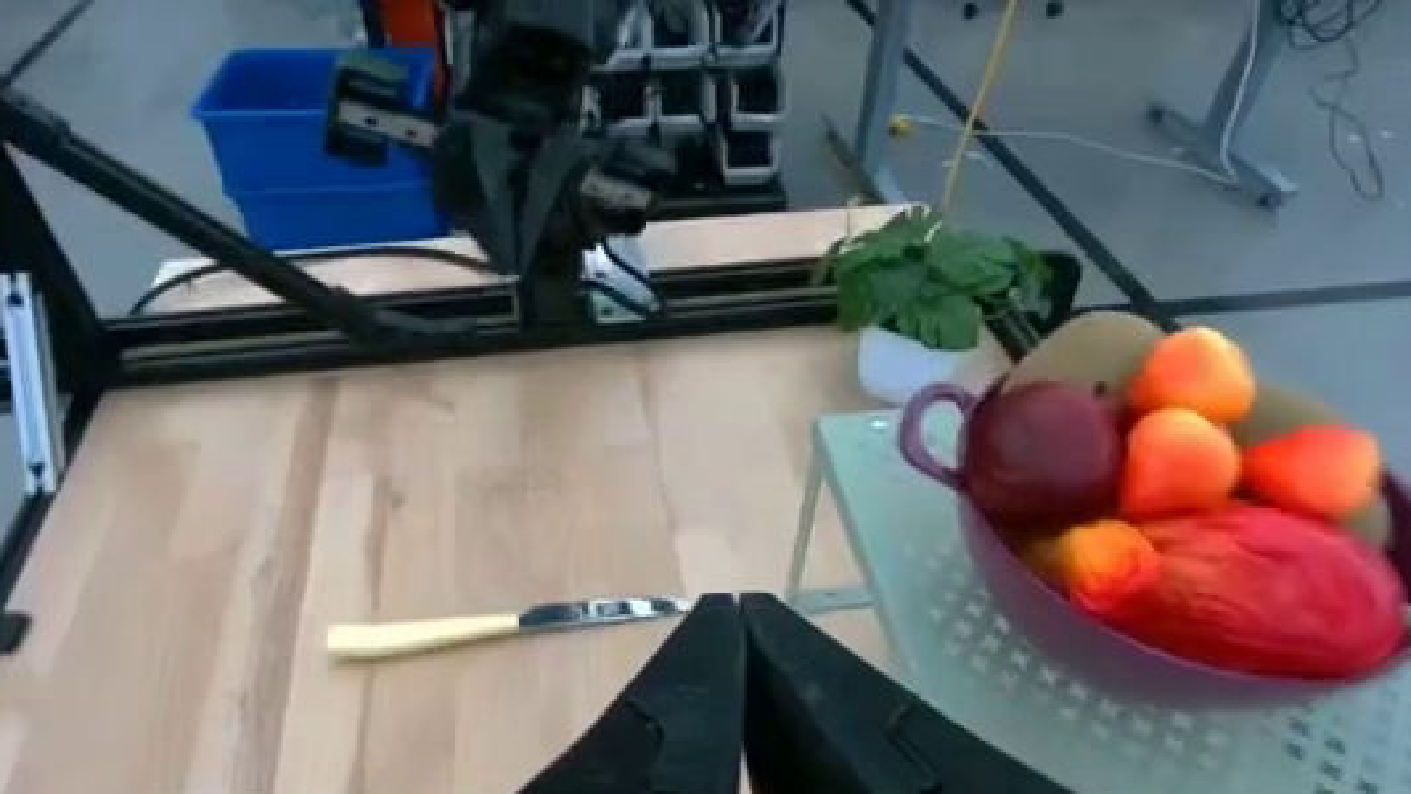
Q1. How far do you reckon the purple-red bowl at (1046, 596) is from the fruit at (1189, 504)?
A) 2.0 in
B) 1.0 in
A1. A

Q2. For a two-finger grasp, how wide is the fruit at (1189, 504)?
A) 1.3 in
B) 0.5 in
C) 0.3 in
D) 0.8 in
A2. A

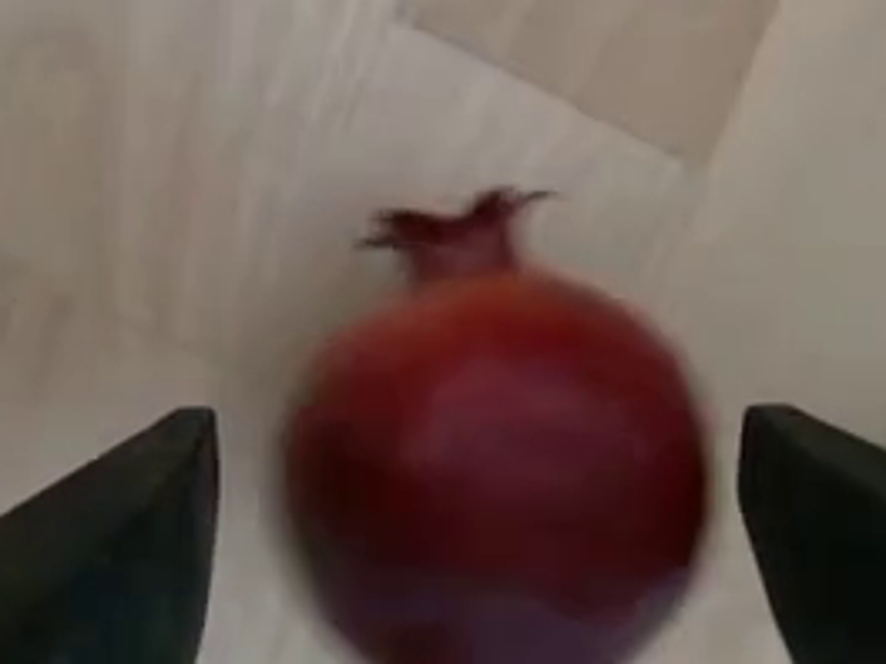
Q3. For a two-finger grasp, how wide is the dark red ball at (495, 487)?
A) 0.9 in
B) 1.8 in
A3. B

